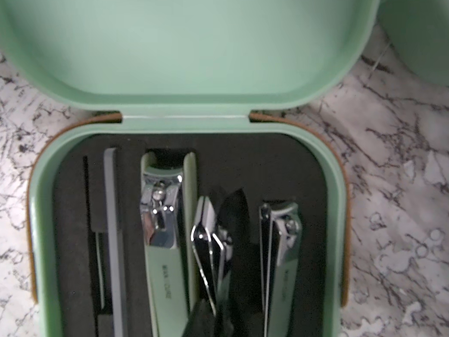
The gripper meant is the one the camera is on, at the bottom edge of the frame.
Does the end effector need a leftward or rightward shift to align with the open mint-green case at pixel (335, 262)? Right.
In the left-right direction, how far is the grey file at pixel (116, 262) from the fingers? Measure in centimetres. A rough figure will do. Left 4 cm.
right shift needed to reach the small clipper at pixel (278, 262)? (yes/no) Yes.
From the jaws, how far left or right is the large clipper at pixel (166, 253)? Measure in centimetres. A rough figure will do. Left 2 cm.
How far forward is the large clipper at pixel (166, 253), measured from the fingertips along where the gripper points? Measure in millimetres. About 14 mm.
